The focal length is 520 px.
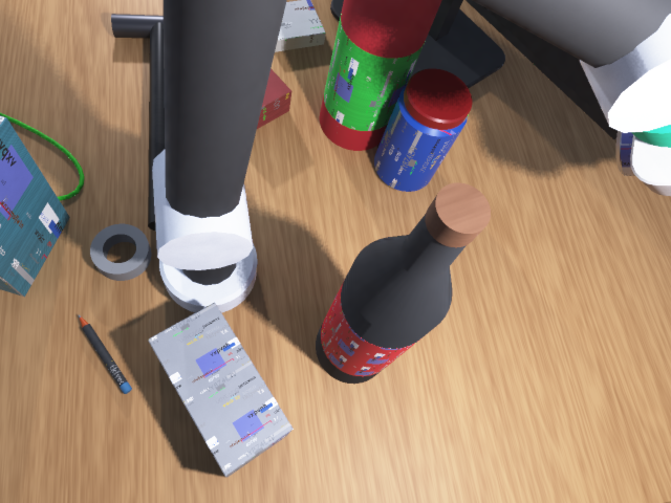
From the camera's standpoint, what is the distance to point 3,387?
473 millimetres

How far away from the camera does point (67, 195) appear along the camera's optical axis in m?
0.553

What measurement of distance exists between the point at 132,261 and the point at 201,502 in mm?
235

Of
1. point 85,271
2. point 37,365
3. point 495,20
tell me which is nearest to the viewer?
point 37,365

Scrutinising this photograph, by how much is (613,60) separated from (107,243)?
0.466 meters

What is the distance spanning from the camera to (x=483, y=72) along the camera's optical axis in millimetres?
719

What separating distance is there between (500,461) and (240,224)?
0.351 m

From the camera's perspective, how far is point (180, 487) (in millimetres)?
464

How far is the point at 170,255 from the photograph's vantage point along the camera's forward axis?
401mm

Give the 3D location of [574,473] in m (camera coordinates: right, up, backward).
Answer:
(0.240, -0.223, -0.527)

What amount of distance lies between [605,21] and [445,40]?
0.526m

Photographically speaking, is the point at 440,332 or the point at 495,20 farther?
the point at 495,20

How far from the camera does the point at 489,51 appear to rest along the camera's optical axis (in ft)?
2.417

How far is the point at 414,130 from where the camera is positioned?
1.729ft

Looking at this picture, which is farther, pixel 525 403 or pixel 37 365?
pixel 525 403

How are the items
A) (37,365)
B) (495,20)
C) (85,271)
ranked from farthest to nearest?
(495,20)
(85,271)
(37,365)

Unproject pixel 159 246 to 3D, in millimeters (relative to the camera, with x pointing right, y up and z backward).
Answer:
(-130, 3, -387)

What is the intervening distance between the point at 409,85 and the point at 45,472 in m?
0.486

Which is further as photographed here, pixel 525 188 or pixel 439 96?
pixel 525 188

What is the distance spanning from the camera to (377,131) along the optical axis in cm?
61.7

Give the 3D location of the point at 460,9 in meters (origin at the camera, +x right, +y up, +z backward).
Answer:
(0.183, 0.352, -0.762)

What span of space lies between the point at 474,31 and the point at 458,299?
40.7cm

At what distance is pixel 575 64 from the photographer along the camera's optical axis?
0.574m
